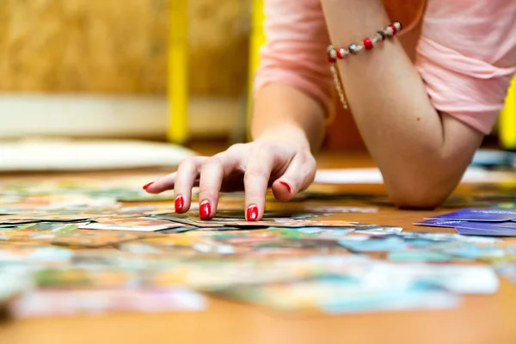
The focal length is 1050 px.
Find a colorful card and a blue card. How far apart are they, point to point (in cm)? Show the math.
Colorful card: pixel (131, 224), depth: about 83.1 cm
Blue card: pixel (445, 223), depth: about 83.4 cm
Offset in the image plane: about 25.0 cm
Depth offset = 83.4 - 83.1 = 0.3 cm
Distance = sqrt(offset in the image plane^2 + depth offset^2) = sqrt(25.0^2 + 0.3^2) = 25.0 cm
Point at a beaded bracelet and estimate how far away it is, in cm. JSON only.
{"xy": [354, 52], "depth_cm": 93.3}
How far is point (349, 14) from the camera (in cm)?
92.7
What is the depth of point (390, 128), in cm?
93.8
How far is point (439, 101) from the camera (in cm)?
95.6
